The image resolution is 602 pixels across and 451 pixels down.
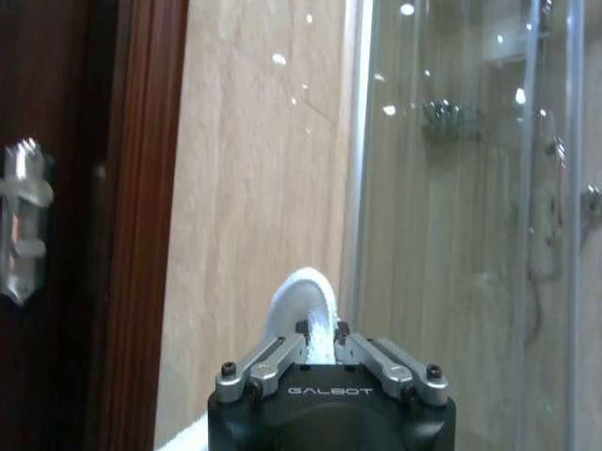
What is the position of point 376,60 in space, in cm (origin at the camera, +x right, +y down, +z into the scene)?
(18.5, -33.6, 81.8)

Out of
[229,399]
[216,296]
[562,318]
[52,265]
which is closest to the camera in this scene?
[229,399]

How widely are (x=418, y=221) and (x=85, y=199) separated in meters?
0.64

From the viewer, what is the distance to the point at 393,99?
30.90 inches

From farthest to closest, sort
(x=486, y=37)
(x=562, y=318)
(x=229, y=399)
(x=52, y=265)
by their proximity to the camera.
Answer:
(x=486, y=37), (x=562, y=318), (x=52, y=265), (x=229, y=399)

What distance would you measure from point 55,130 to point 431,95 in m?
0.72

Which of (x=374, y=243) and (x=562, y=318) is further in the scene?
(x=374, y=243)

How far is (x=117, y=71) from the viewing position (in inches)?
15.29

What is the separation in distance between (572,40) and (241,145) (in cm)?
65.7

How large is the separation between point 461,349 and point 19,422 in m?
0.73

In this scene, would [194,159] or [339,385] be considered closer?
[339,385]

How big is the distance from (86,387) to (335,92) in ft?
2.09

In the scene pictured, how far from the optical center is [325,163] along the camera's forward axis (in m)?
0.72

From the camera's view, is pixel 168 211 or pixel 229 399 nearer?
pixel 229 399

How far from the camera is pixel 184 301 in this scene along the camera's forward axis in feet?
1.46

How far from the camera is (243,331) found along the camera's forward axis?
535 mm

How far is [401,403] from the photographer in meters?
0.12

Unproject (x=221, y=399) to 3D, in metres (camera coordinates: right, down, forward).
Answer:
(-0.034, 0.050, 0.120)

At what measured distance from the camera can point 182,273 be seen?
44.0 centimetres

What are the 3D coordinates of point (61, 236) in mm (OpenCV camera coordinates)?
(-321, 7, 399)

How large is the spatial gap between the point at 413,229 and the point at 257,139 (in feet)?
1.32

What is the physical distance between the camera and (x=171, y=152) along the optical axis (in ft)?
1.33

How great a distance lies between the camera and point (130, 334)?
1.238 feet
